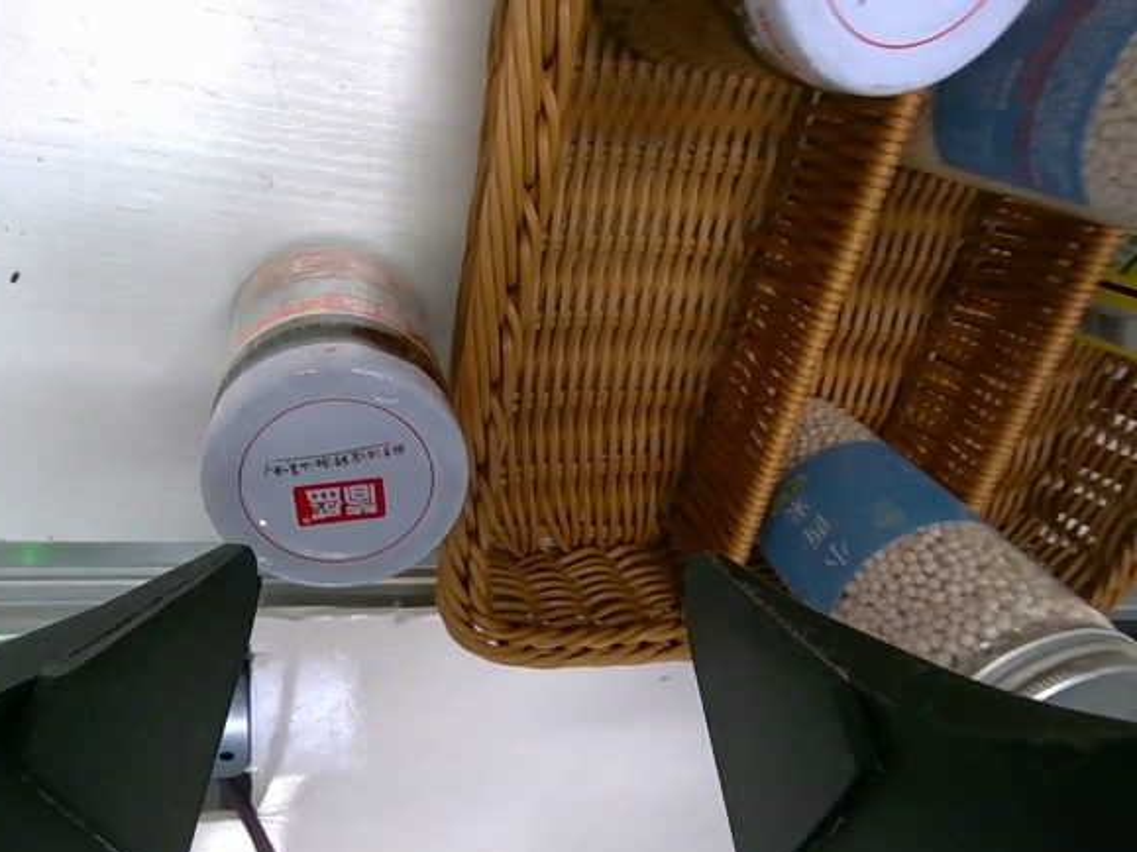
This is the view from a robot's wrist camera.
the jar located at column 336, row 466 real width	57 millimetres
